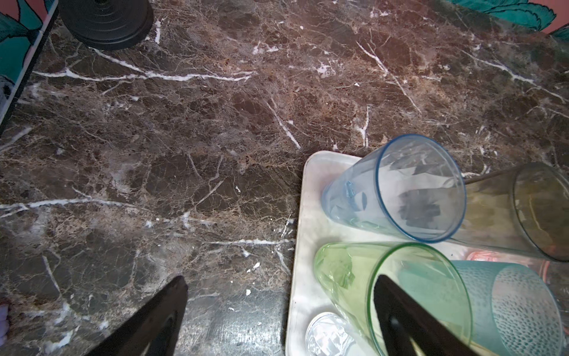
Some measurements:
Could you tell me the side and height adjustment to line the gripper up with the frosted teal tumbler at (508, 330)? Answer in inches. -> right: 8, down: 4
